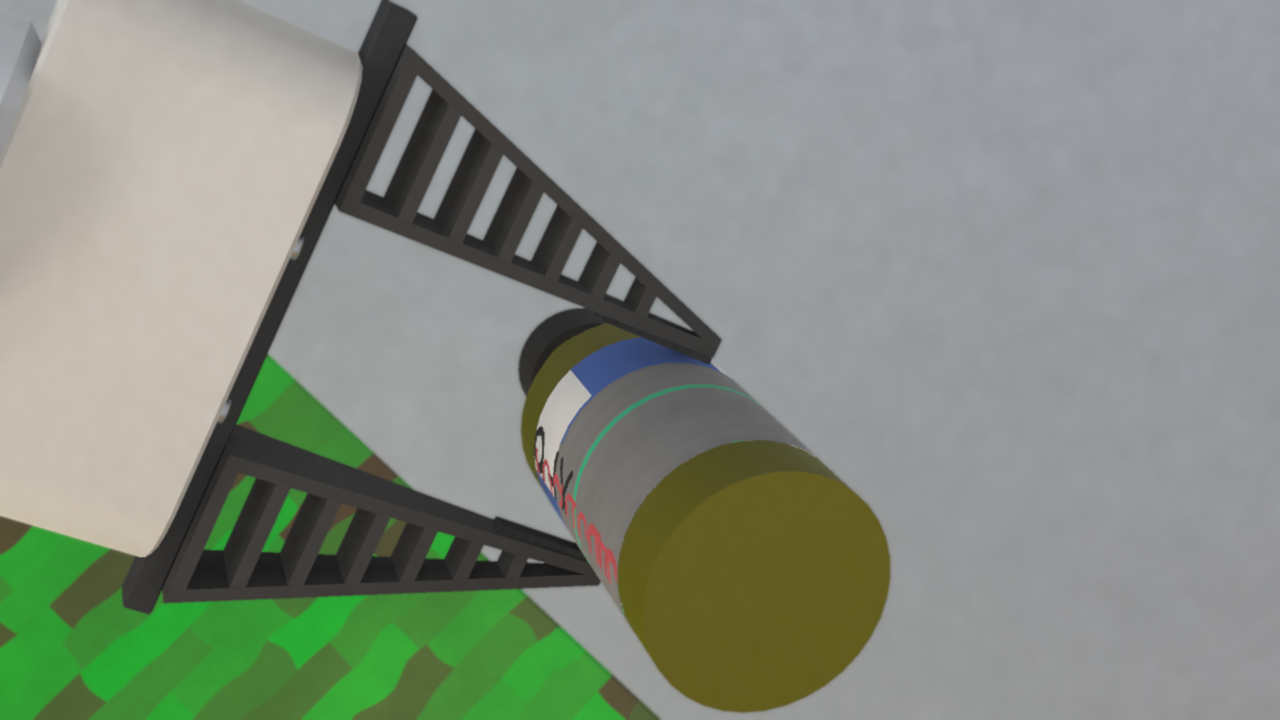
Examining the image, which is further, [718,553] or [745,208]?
[745,208]

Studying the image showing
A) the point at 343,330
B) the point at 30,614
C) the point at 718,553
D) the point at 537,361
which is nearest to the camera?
the point at 718,553

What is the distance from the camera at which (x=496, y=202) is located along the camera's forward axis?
158.5 centimetres

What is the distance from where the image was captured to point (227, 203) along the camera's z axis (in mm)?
280

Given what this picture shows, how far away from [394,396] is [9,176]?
124.9 centimetres

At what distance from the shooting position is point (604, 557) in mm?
299

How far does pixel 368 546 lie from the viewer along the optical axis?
32.1cm

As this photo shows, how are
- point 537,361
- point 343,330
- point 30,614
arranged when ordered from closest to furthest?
point 537,361
point 30,614
point 343,330

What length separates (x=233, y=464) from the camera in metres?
0.30

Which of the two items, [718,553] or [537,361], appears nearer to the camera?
[718,553]

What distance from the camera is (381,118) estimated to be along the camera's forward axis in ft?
0.95

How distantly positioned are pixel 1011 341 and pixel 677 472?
4.225 ft

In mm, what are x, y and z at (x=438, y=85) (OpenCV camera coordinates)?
(-37, -51, 293)

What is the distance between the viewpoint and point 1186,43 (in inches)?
64.93

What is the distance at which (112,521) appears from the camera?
0.29 meters

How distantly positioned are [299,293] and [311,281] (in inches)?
0.66

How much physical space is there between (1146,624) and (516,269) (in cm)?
123.5

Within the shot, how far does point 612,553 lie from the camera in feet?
0.96

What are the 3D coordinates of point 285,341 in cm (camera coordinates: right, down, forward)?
(-34.2, -1.8, 153.0)

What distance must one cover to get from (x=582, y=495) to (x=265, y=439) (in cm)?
6.6

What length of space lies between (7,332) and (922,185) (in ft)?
4.53

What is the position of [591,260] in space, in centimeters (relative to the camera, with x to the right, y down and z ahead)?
(-1.0, -2.0, 32.6)

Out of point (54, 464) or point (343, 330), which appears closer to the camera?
point (54, 464)
